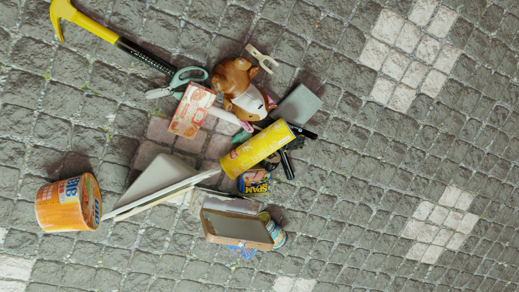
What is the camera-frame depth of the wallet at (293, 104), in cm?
106.6
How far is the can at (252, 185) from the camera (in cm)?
110.3
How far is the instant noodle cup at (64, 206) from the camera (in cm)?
93.4
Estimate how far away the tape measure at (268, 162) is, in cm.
108.3
